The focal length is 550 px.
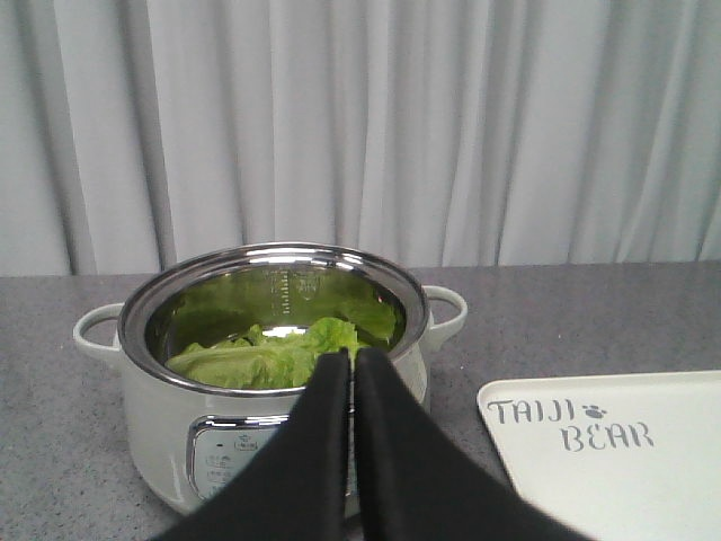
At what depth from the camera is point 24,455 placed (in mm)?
471

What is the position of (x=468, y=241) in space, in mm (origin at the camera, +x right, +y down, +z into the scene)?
(178, -9, 812)

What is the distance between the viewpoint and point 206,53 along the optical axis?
27.65 inches

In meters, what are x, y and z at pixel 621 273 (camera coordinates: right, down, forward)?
(0.396, 0.036, 0.806)

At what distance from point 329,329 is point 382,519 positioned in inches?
17.80

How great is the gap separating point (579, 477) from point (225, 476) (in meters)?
0.28

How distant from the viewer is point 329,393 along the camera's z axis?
3.73 inches

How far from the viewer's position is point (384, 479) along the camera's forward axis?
7.1 cm

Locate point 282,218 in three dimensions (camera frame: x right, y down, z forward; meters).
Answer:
(-0.089, -0.042, 0.781)

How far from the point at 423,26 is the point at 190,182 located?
0.37 m

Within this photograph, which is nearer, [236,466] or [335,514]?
[335,514]

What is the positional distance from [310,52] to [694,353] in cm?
56.7

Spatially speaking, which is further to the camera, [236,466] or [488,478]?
[236,466]

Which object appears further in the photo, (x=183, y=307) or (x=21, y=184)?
(x=21, y=184)

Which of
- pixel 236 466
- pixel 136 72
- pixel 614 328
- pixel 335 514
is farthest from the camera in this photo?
pixel 136 72

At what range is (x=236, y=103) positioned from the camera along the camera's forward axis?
743 mm

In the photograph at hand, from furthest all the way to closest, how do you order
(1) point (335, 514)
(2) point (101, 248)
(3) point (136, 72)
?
1. (2) point (101, 248)
2. (3) point (136, 72)
3. (1) point (335, 514)

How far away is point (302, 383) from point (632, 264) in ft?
2.03

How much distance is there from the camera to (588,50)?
71.1 centimetres

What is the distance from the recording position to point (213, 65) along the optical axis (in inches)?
27.99

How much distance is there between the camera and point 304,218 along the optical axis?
78.8 cm

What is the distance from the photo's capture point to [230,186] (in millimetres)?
771

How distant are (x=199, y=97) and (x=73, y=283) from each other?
31.2cm
